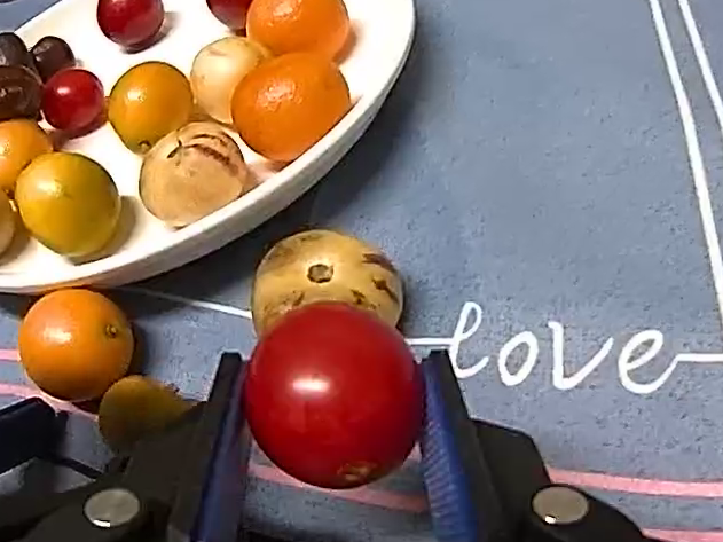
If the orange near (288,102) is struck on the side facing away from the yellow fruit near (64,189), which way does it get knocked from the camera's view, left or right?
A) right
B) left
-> B)
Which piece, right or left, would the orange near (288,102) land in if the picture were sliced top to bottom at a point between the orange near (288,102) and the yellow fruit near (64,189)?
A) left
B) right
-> B)
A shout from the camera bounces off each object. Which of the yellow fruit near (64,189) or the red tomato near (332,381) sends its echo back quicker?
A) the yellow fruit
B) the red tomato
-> B)
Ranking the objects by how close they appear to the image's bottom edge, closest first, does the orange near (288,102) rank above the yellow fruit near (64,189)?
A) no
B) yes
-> A)
